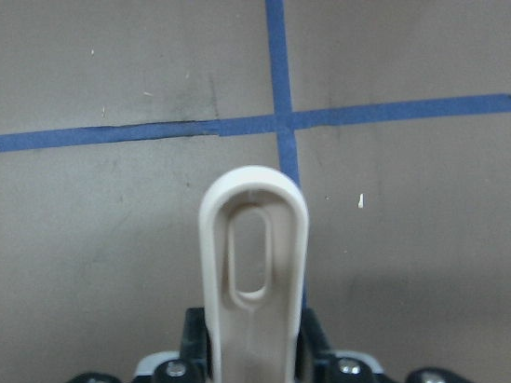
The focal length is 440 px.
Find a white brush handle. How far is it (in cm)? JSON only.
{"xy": [251, 325], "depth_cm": 15.4}
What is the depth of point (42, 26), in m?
0.25
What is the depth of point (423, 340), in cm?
24.4
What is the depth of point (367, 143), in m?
0.24
